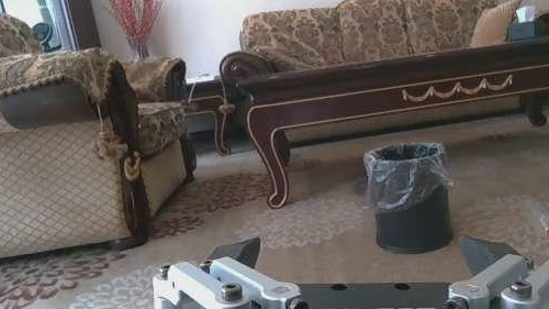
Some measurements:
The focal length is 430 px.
> Give me the width of the trash bin, please.
The trash bin has a width of 0.216 m.
> Depth of the trash bin from the viewer?
The trash bin has a depth from the camera of 1.132 m.
